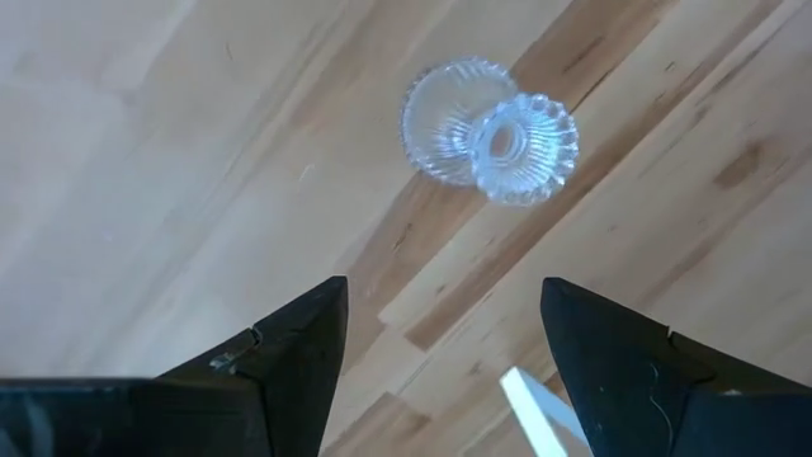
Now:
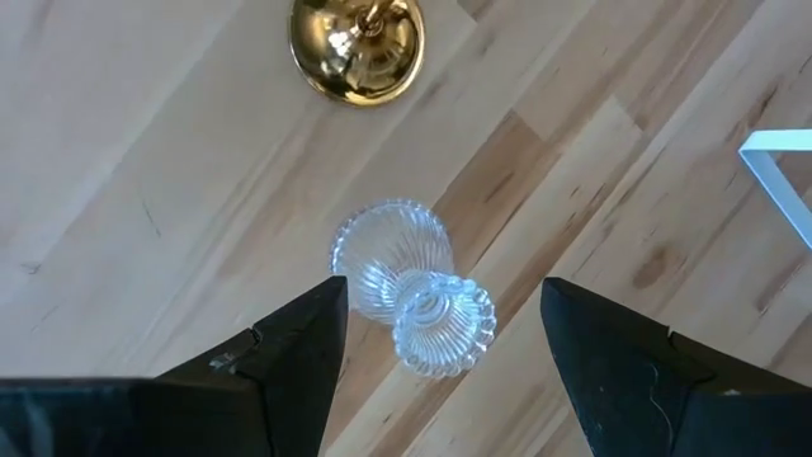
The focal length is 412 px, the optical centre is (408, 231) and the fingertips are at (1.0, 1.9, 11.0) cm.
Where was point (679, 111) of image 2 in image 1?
out of view
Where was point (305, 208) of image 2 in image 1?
[376, 63]
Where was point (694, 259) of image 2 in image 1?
[794, 163]
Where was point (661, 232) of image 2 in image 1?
[759, 127]
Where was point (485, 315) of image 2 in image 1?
[566, 144]
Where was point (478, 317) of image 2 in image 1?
[559, 148]
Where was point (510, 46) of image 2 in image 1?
out of view
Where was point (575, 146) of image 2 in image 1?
[674, 13]
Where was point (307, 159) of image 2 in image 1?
[379, 11]
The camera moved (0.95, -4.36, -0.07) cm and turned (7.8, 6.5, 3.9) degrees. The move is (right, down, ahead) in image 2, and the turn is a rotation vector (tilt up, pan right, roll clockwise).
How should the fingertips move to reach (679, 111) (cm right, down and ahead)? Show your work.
Same point in image 1: out of view, so can't triangulate
Depth by eye ~ 26.4 cm
Right of the camera ~ 17.6 cm
Down from the camera ~ -7.8 cm
Offset = (right, down, depth) - fingertips = (17.6, -7.8, 26.4) - (1.0, 1.9, 11.0) = (16.6, -9.7, 15.4) cm
Would the fingertips close on that exact spot? no
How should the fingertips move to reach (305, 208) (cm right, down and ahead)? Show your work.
Same point in image 1: (376, 63)
Lens distortion: small
Without the rotation = (376, 63) rotated by (-7.8, -6.5, -3.9) degrees = (322, 127)
Parallax in y = 127 - 208 = -81 px
Pixels from centre = 127 - 231 = -104 px
Depth = (focal length * move down - pixels from centre * move ahead) / parallax = (412 * (-4.36) - (-104) * (-0.07)) / (-81) = (-1796.32 - 7.28) / (-81) = -1803.6 / (-81) = 22.3 cm
Right of the camera = (x - centre x) * depth / focal length = (305 - 408) * 22.3 / 412 = -5.6 cm
Down from the camera = (y - centre y) * depth / focal length = (208 - 231) * 22.3 / 412 = -1.2 cm
Offset = (right, down, depth) - fingertips = (-5.6, -1.2, 22.3) - (1.0, 1.9, 11.0) = (-6.6, -3.1, 11.3) cm
Would the fingertips close on that exact spot? no
